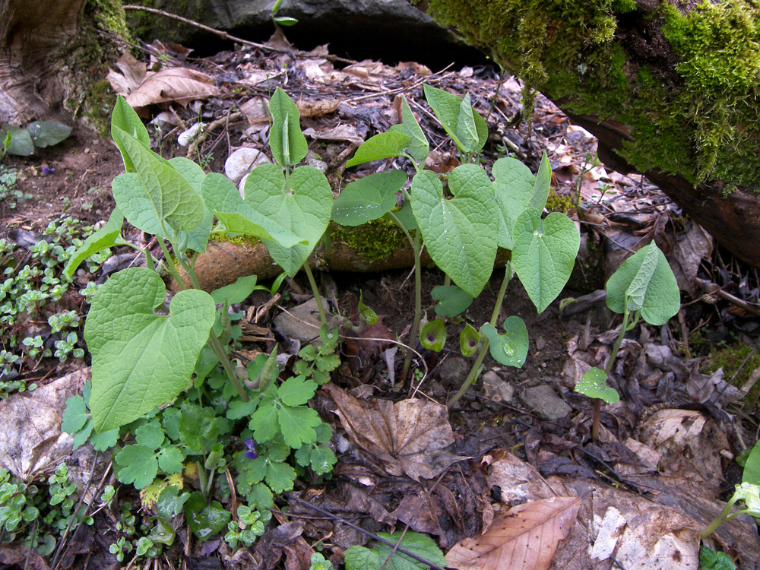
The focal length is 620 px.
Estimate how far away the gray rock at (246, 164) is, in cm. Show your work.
Opposite edges: (226, 176), (262, 152)
Real size ≈ 4.5 cm
Size in pixels = √((262 - 226)² + (176 - 152)²) = 43 px
Depth = focal length × real size / size in pixels = 620 × 4.5 / 43 = 64.9 cm
